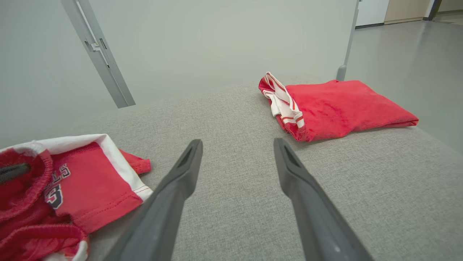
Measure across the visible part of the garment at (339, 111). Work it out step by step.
Real span ≈ 22.0 cm
Edge pixels: (270, 105), (418, 119)
Span in pixels = √((418 − 270)² + (119 − 105)²) = 149 px
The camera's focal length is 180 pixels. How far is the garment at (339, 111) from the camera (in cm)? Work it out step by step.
Depth = focal length × real span / span in pixels = 180 × 22.0 / 149 = 26.6 cm
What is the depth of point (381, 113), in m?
0.258
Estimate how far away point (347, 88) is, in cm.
30.9
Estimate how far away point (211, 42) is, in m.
0.660
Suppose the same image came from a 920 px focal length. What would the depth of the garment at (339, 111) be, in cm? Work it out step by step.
Depth = focal length × real span / span in pixels = 920 × 22.0 / 149 = 135.8 cm
